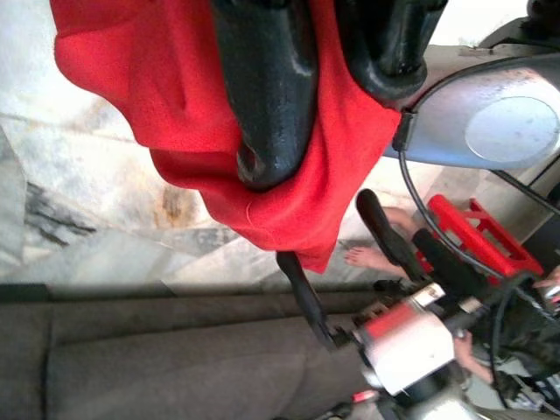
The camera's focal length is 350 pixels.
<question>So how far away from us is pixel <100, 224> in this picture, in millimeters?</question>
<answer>914 millimeters</answer>
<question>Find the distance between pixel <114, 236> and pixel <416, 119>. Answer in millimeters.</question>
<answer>908 millimeters</answer>
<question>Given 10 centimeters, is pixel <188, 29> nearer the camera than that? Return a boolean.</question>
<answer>True</answer>
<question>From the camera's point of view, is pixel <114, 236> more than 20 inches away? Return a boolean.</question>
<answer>True</answer>
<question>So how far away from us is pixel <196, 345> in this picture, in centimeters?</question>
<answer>95.2 centimeters</answer>
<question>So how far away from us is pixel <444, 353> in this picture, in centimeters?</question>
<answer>18.2 centimeters</answer>
